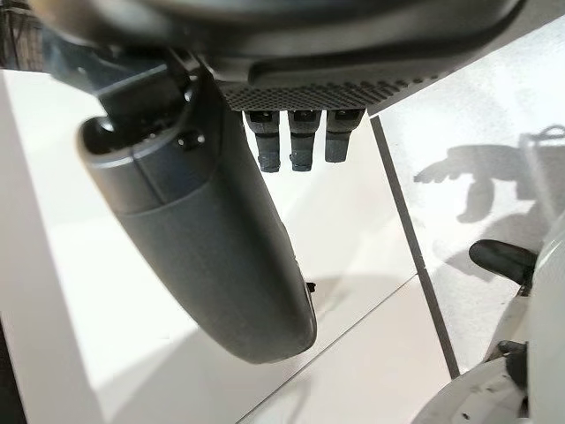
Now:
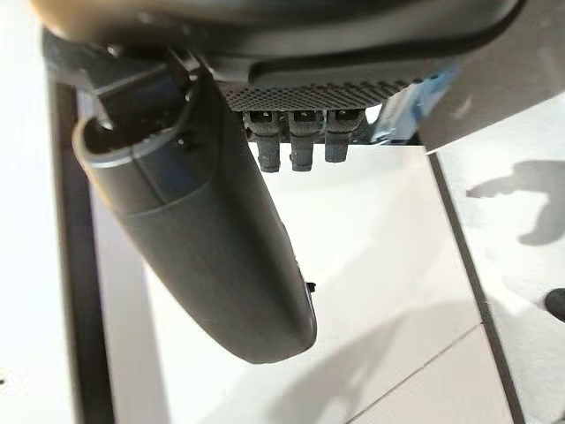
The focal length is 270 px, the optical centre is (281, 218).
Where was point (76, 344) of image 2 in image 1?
out of view
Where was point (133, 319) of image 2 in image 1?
[37, 279]
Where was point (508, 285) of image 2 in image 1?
[442, 240]
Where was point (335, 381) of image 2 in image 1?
hidden
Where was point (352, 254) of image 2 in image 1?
[300, 211]
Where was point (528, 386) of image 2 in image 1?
[457, 328]
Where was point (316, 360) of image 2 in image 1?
hidden
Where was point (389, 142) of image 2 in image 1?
hidden
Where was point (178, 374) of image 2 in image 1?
[102, 337]
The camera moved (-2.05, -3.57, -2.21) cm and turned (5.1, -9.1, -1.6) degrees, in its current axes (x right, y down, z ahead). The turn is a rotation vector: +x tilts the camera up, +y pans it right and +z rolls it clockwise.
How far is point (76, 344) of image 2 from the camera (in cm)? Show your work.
In image 1: out of view, so can't triangulate
Estimated depth ≈ 24.4 cm
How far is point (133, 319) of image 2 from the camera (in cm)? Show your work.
In image 1: (37, 279)
Lens distortion: small
Without the rotation = (37, 279) rotated by (-5.1, 9.1, 1.6) degrees = (100, 290)
Shift in x = 100 - 133 = -33 px
Pixels from centre = 100 - 281 = -181 px
Depth = (focal length * move right - pixels from centre * move ahead) / shift = (270 * (-2.05) - (-181) * (-2.21)) / (-33) = (-553.5 - 400.01) / (-33) = -953.51 / (-33) = 28.9 cm
